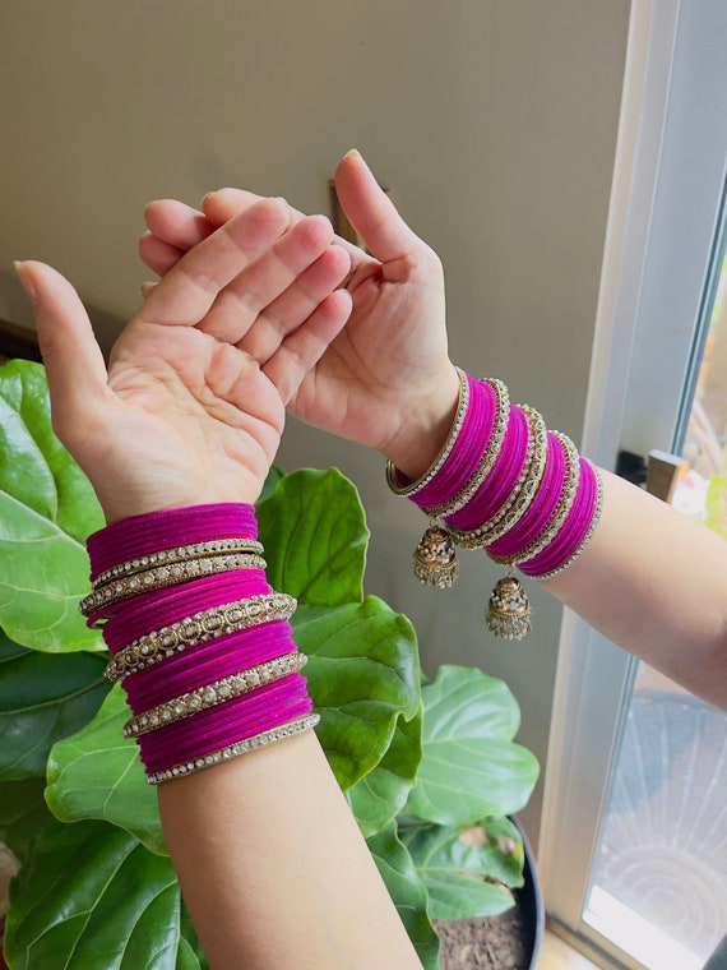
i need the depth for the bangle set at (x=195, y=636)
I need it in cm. 31.6 cm
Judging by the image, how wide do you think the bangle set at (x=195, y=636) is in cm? 6.8 cm
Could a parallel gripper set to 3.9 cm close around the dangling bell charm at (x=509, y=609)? yes
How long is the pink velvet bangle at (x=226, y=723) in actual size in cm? 5.9 cm
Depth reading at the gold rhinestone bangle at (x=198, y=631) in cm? 31.6 cm
